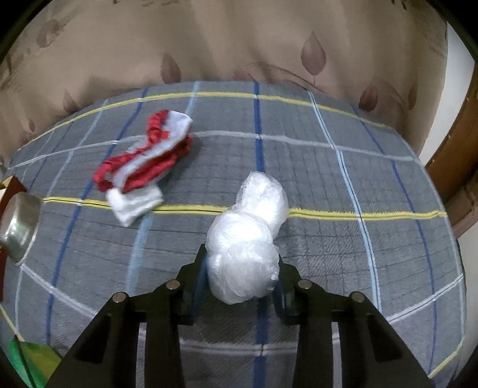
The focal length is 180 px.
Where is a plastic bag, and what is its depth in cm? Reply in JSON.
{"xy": [243, 256], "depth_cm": 8.7}
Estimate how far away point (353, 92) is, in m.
0.280
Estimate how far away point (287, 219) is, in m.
0.152
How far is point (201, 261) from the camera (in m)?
0.095
